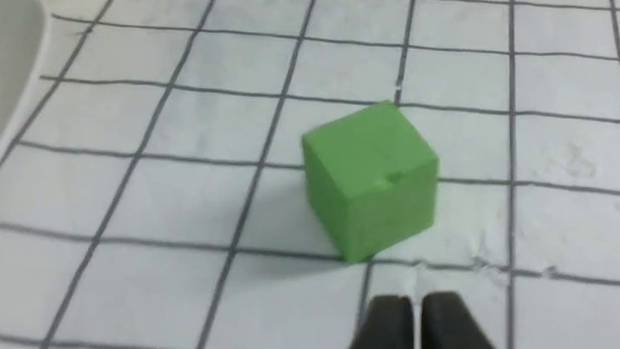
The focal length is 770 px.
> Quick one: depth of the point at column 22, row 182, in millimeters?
Around 299 millimeters.
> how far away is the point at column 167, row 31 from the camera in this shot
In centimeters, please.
Around 36.0 centimeters.
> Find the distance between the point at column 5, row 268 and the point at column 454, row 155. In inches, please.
Around 6.4 inches.
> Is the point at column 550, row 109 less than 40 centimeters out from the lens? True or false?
True.
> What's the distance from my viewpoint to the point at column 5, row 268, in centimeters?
Around 27.1 centimeters.
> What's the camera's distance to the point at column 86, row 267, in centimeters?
Around 26.9 centimeters.
